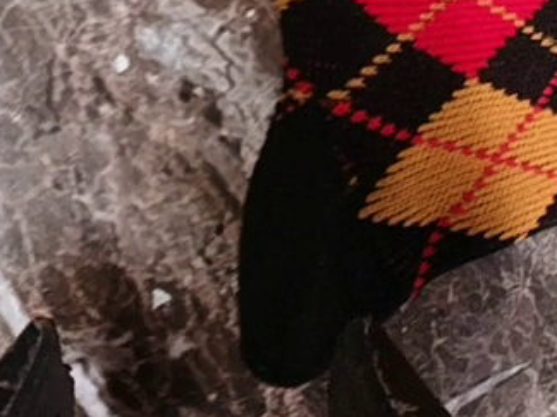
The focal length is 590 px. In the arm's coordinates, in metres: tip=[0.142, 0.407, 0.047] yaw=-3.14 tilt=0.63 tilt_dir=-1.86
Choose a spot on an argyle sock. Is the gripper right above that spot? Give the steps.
Argyle sock: pixel (506, 67)
Spot straight below the gripper: (167, 293)
Error right in the image ≈ 0.071 m
Error up in the image ≈ 0.046 m
Image right, in the arm's axes = (cos(yaw), sin(yaw)) = (cos(-3.14), sin(-3.14)) = (-1.000, -0.002)
Image up, in the arm's axes = (-sin(yaw), cos(yaw)) = (0.002, -1.000)
Move = error right × image right + error up × image up = 0.071 × (-1.000, -0.002) + 0.046 × (0.002, -1.000) = (-0.071, -0.046) m
Target = tip + move = (0.142, 0.407) + (-0.071, -0.046) = (0.071, 0.361) m
Length of the move = √((-0.071)² + (-0.046)²) = 0.085 m
Lined up (within 0.02 m)? 0.085 ≥ 0.02, so no
